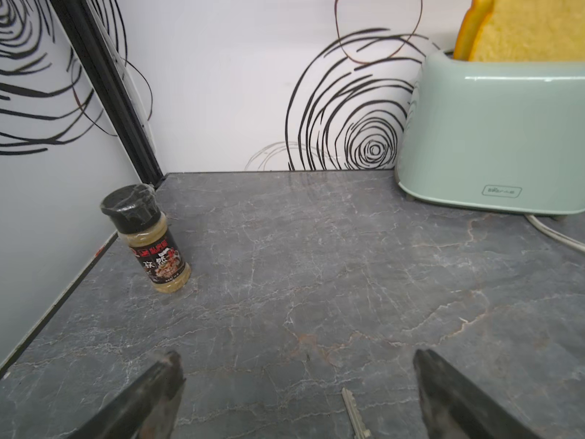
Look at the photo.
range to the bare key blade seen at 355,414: 176 mm
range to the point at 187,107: 434 mm
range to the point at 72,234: 336 mm
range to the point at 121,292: 273 mm
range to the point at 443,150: 289 mm
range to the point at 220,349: 220 mm
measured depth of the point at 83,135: 369 mm
